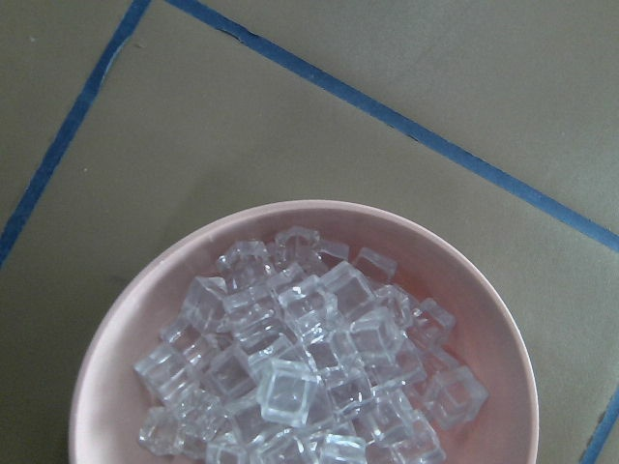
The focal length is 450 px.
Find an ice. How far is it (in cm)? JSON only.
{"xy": [455, 396], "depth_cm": 23.4}
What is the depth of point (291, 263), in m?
0.234
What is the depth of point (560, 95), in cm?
30.3
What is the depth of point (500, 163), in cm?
30.1
